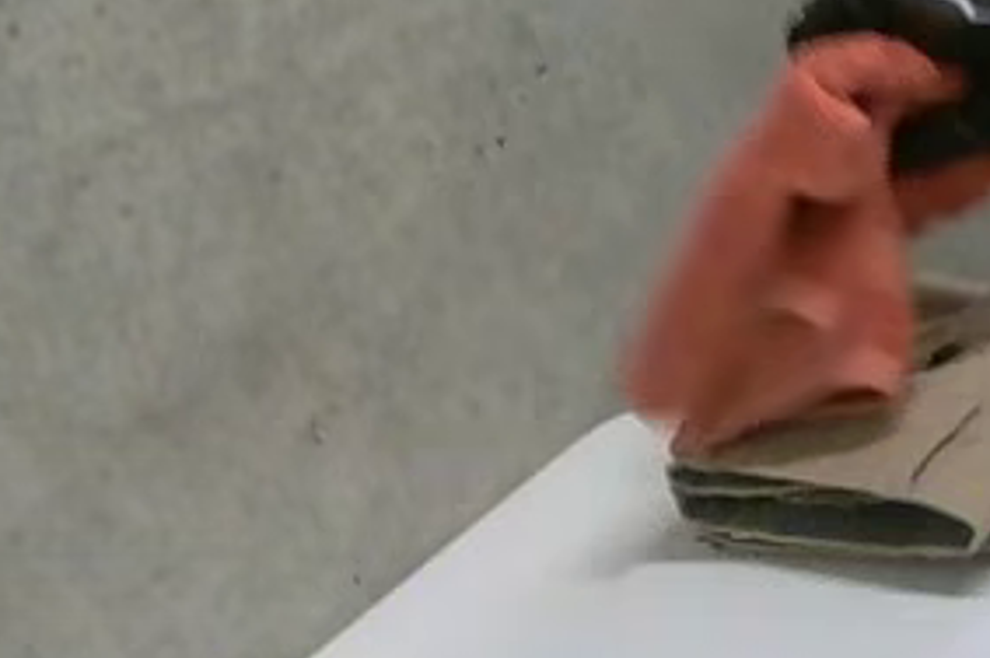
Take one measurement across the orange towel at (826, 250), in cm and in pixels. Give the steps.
Physical size ≈ 20.2 cm
Edges: (708, 446), (936, 69)
Size in the image = √((936 - 708)² + (446 - 69)²) = 441 px
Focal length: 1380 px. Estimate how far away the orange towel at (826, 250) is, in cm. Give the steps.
Depth = focal length × physical size / size in the image = 1380 × 20.2 / 441 = 63.2 cm
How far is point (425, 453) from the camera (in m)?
0.843
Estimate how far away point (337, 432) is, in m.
0.795
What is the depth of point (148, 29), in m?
0.754
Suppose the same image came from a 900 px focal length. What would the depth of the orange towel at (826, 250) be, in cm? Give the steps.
Depth = focal length × physical size / size in the image = 900 × 20.2 / 441 = 41.2 cm
